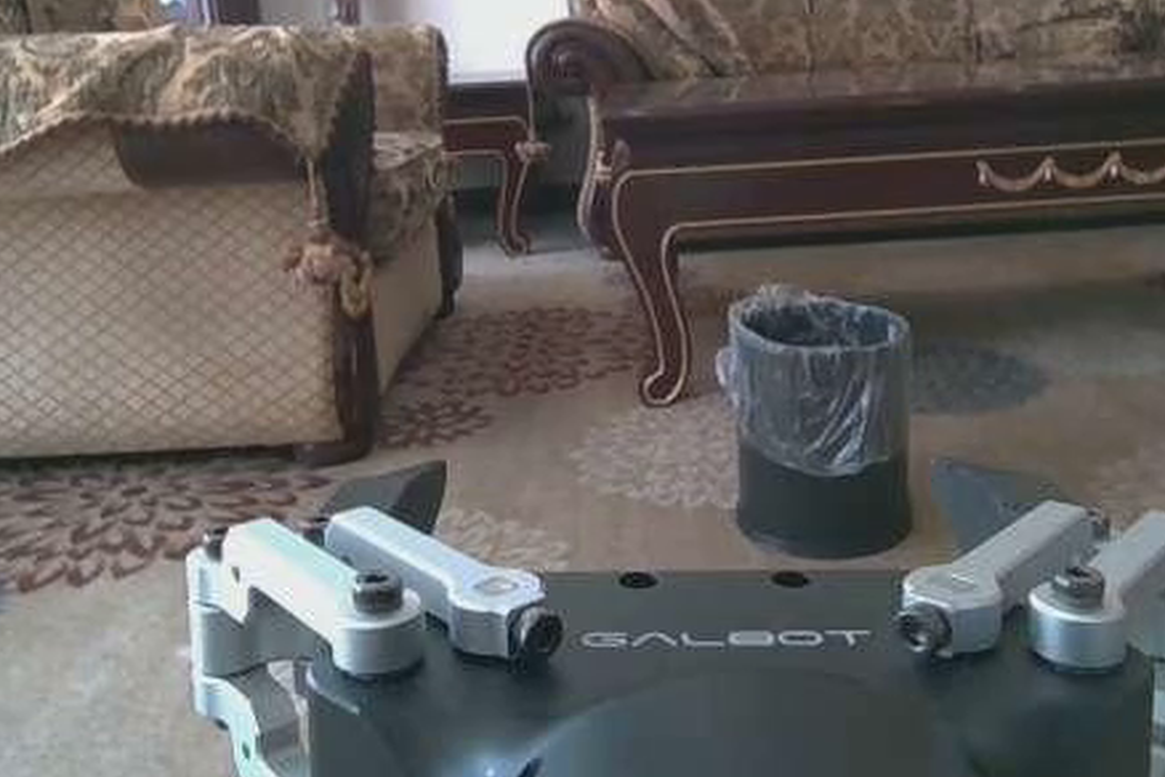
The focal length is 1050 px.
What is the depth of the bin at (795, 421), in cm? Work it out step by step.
Physical size ~ 20.5 cm
Edges: (735, 421), (908, 421)
Apparent size = 908 - 735 = 173 px
Distance = focal length * physical size / apparent size = 1050 * 20.5 / 173 = 124.4 cm
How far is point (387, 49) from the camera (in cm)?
223.0
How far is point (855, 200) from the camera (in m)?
1.72
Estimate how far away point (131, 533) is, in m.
1.41
